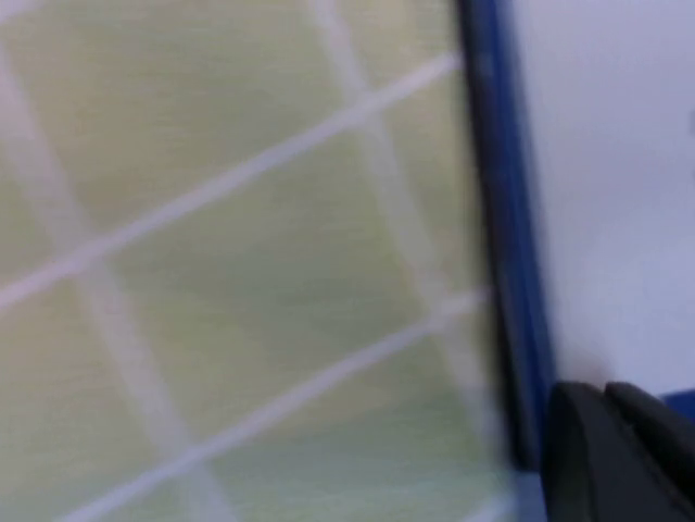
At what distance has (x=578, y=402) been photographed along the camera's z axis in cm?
10.1

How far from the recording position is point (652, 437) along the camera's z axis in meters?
0.09

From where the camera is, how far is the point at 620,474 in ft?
0.27

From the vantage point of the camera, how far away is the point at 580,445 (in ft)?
0.30

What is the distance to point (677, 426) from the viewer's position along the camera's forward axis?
0.307 feet

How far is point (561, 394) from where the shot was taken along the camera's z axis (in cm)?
10.8

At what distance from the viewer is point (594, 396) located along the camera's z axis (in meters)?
0.10

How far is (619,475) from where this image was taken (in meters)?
0.08
